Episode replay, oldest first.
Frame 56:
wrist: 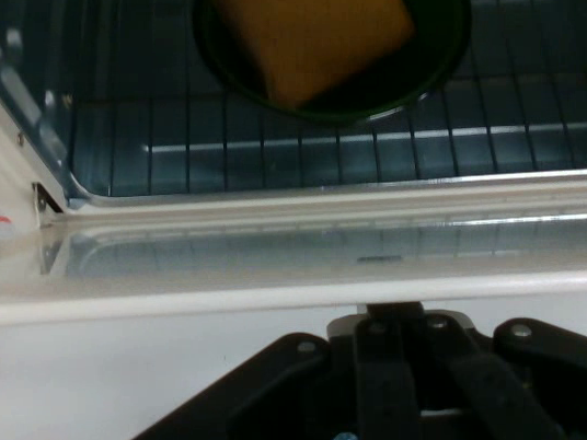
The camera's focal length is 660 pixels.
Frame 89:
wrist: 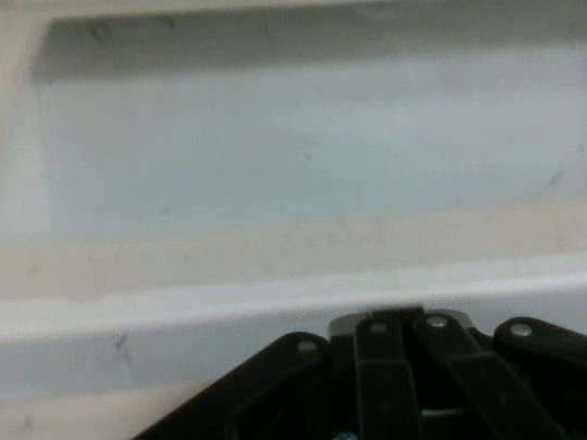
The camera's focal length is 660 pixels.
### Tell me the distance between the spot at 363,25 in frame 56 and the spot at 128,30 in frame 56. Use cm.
16.0 cm

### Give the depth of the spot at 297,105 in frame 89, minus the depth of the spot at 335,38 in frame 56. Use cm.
-6.1 cm

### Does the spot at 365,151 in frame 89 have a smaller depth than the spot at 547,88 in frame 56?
yes

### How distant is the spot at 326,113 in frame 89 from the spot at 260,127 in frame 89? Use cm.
3.3 cm

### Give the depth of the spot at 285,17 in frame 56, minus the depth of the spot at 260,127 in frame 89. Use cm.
5.9 cm

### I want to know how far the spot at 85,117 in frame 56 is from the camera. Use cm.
40.9 cm

